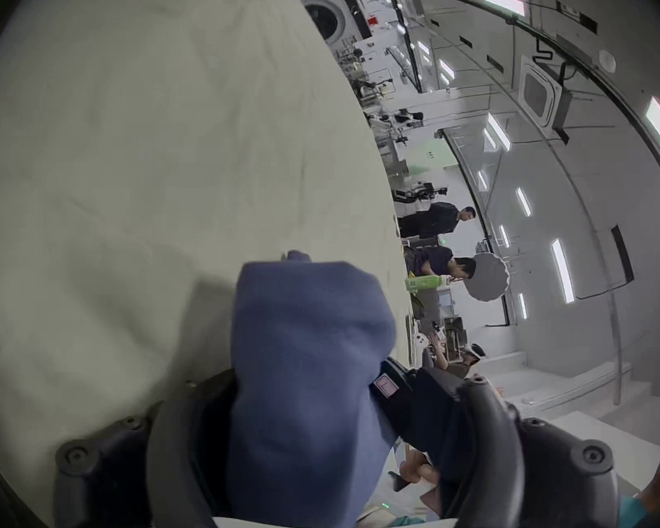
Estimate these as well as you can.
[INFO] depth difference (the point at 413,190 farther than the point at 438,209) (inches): 51.7
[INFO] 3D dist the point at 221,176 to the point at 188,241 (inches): 3.6
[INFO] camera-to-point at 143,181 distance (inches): 5.6
